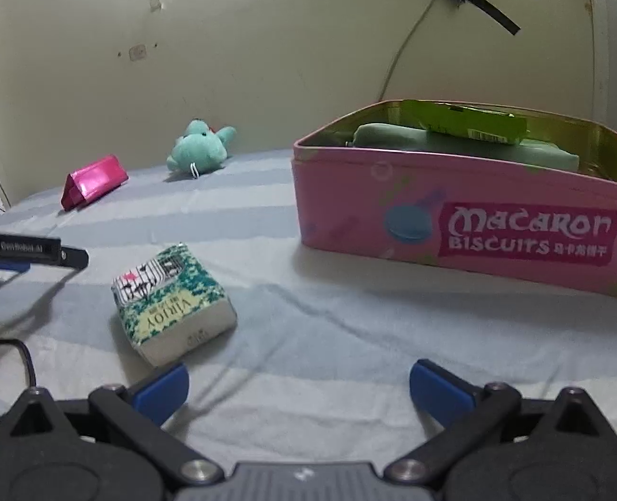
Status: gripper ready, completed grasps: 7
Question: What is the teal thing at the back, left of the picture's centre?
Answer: A small plush toy.

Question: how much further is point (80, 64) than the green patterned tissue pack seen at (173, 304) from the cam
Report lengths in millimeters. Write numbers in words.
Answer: Three hundred twenty-two millimetres

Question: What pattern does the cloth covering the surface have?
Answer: The cloth has broad pale blue and white stripes.

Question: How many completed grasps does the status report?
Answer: 7 grasps

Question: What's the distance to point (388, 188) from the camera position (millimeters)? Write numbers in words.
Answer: Two hundred five millimetres

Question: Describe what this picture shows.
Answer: A two-fingered gripper faces a cloth-covered surface holding a small Virjoy pack, a pink tin, a teal plush toy and a shiny pink packet.

